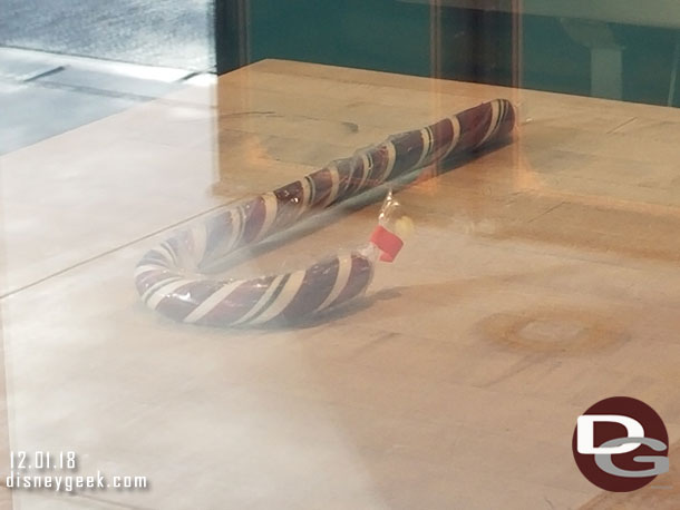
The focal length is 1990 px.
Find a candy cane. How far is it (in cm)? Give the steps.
Location: (282, 213)
Edges: (158, 310), (513, 109)
Size in the image = sqrt((513 - 158)^2 + (310 - 109)^2) = 408 px
Physical size: about 30.0 cm
Distance from the camera = focal length * physical size / size in the image = 1990 * 30.0 / 408 = 146.3 cm
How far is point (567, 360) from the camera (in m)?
1.299
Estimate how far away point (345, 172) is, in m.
1.515
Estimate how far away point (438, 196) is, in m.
1.450
